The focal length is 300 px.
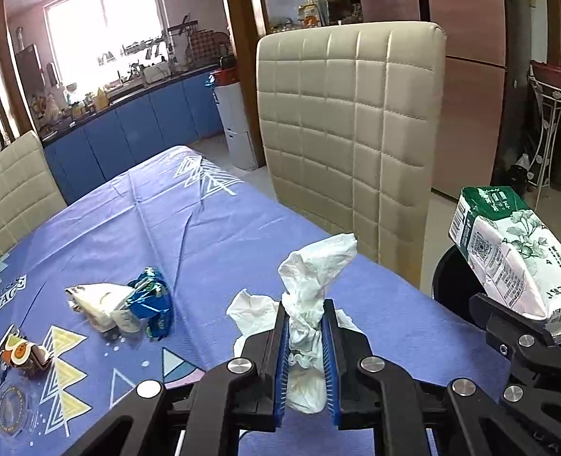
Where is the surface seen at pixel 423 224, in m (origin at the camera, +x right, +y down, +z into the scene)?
(0.212, -0.005, 0.404)

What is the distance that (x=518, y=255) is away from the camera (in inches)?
4.31

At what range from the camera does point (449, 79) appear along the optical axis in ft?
3.550

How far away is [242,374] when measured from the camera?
72mm

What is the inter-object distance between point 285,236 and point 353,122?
0.742 ft

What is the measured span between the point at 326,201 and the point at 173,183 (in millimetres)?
282

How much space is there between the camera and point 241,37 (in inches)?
63.25

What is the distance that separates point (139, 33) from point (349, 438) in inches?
143.79

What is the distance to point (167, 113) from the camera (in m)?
2.701

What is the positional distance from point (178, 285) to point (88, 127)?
9.472ft

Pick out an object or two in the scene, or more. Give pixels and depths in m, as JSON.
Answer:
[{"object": "tablecloth", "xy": [190, 239], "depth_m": 0.323}]

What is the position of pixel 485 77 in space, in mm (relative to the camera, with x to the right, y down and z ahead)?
(860, -657, 918)

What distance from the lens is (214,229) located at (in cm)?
32.9

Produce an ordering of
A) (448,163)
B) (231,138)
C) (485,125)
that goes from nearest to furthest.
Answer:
(485,125) → (448,163) → (231,138)

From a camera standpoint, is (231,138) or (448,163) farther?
(231,138)

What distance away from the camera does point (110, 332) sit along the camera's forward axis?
0.772ft

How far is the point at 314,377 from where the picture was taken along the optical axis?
0.105 meters

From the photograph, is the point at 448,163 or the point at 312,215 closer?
the point at 312,215
